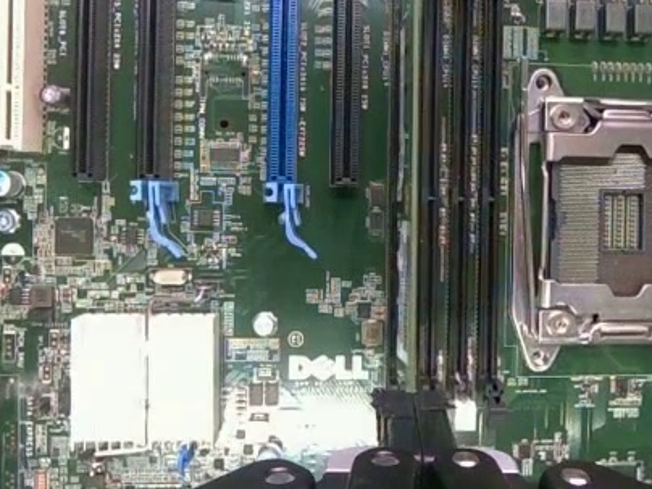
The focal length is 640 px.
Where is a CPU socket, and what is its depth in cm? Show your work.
Pixel: (625, 254)
Edges: (626, 100), (626, 342)
Size in pixels = 342 - 100 = 242 px
Physical size ≈ 8.3 cm
Depth = focal length · physical size / size in pixels = 640 · 8.3 / 242 = 22.0 cm
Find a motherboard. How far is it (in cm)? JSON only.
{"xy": [334, 108], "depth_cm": 21.0}
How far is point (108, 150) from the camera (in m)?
0.206
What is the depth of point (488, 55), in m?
0.214
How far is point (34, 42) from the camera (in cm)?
19.7
